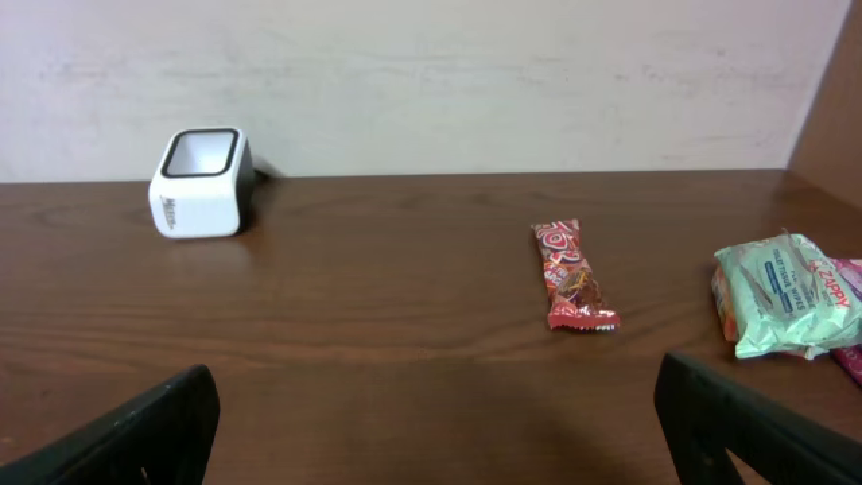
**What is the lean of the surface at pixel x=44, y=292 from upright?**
90 deg

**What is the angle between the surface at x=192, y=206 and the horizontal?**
88 deg

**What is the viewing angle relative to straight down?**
58 deg

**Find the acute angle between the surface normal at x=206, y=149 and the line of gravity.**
21 deg

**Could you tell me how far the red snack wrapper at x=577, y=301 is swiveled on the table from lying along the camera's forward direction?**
1 deg

